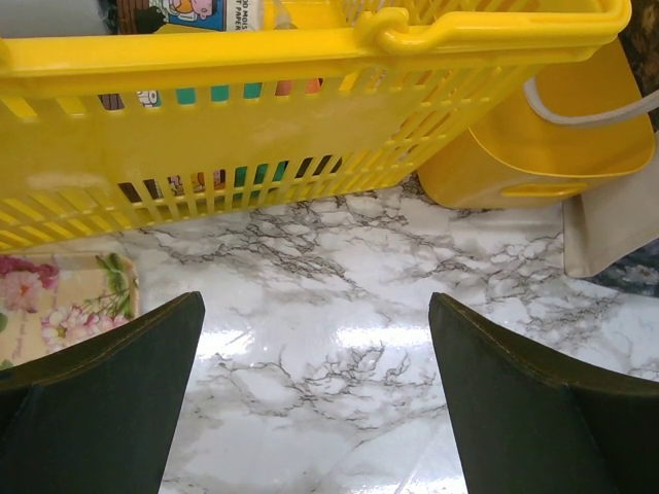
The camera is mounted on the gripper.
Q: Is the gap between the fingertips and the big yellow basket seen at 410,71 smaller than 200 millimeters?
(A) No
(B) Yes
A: B
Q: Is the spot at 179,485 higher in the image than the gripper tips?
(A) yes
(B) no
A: B
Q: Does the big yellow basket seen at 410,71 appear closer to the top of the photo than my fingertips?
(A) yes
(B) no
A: A
